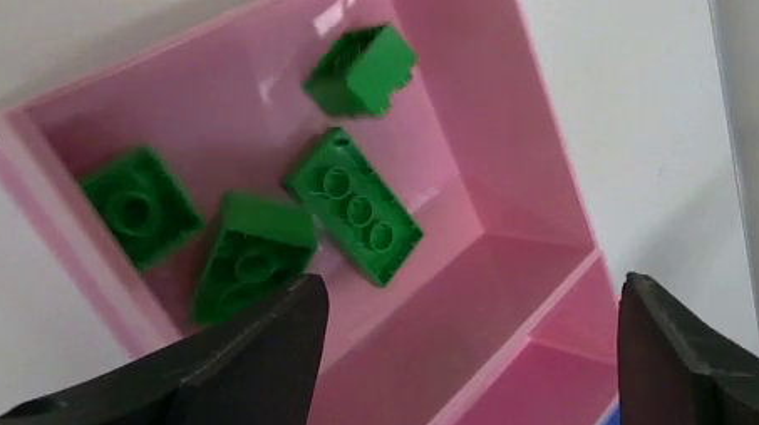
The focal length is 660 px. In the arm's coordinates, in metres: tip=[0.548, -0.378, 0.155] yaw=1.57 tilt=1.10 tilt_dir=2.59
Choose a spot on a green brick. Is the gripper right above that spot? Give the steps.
Green brick: at (334, 181)
Spot straight below the gripper: (234, 263)
Offset right in the picture ≈ 0.042 m
Offset up in the picture ≈ 0.029 m
Picture right, in the arm's axes = (cos(yaw), sin(yaw)) = (cos(1.57), sin(1.57)) = (0.001, 1.000)
Picture up, in the arm's axes = (-sin(yaw), cos(yaw)) = (-1.000, 0.001)
Move = offset right × picture right + offset up × picture up = 0.042 × (0.001, 1.000) + 0.029 × (-1.000, 0.001) = (-0.029, 0.042) m
Goal = tip + move = (0.548, -0.378) + (-0.029, 0.042) = (0.519, -0.336) m
Length of the move = √((-0.029)² + 0.042²) = 0.051 m
Lined up (within 0.02 m)? 0.051 ≥ 0.02, so no
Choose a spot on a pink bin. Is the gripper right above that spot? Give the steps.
Pink bin: at (468, 380)
Spot straight below the gripper: (234, 263)
Offset right in the picture ≈ 0.069 m
Offset up in the picture ≈ -0.045 m
Picture right, in the arm's axes = (cos(yaw), sin(yaw)) = (cos(1.57), sin(1.57)) = (0.001, 1.000)
Picture up, in the arm's axes = (-sin(yaw), cos(yaw)) = (-1.000, 0.001)
Move = offset right × picture right + offset up × picture up = 0.069 × (0.001, 1.000) + (-0.045) × (-1.000, 0.001) = (0.045, 0.069) m
Goal = tip + move = (0.548, -0.378) + (0.045, 0.069) = (0.593, -0.309) m
Length of the move = √(0.045² + 0.069²) = 0.082 m
Lined up (within 0.02 m)? 0.082 ≥ 0.02, so no
